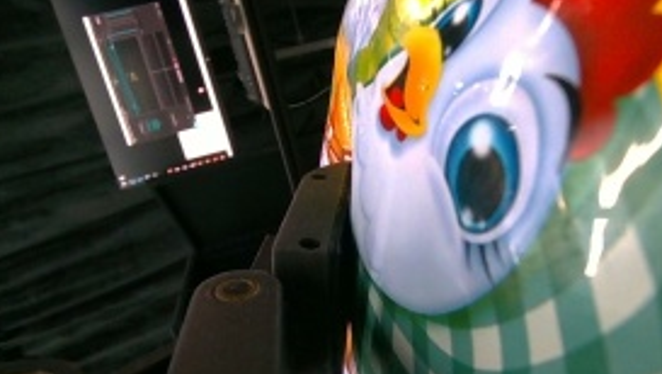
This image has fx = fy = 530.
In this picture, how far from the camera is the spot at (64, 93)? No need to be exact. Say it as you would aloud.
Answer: Six feet.
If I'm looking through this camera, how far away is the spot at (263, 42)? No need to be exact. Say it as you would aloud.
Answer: Four feet.
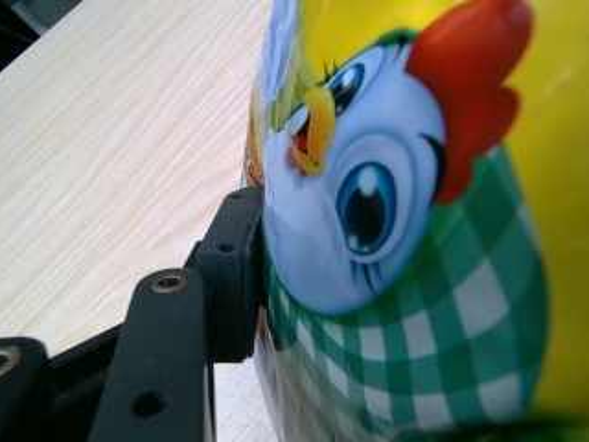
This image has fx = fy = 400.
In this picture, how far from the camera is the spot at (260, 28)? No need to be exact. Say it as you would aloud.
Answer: One foot.
